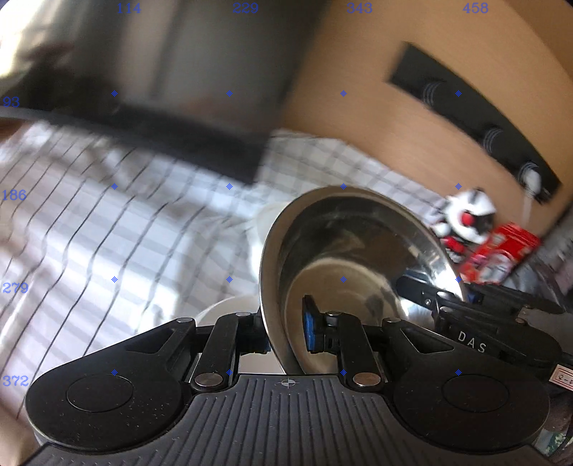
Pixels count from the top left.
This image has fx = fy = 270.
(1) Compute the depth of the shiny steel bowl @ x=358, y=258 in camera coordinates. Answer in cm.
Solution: about 18.5 centimeters
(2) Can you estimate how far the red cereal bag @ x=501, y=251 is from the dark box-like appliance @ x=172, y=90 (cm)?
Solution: about 61.4 centimeters
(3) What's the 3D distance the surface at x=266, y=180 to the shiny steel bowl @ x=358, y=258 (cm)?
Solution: about 26.4 centimeters
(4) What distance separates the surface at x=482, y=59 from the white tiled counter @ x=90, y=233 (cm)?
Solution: about 61.9 centimeters
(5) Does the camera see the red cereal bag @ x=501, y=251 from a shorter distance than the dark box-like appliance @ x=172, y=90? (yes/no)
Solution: no
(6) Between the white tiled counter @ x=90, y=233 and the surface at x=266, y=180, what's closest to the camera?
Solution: the white tiled counter @ x=90, y=233
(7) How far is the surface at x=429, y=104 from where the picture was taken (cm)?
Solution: about 34.9 centimeters
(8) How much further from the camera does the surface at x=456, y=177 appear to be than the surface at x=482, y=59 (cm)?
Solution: about 15.5 centimeters
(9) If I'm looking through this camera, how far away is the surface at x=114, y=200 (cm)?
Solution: about 27.6 centimeters
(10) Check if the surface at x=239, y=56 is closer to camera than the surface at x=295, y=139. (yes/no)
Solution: yes
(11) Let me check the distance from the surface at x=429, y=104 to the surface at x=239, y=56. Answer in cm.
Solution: about 29.7 centimeters
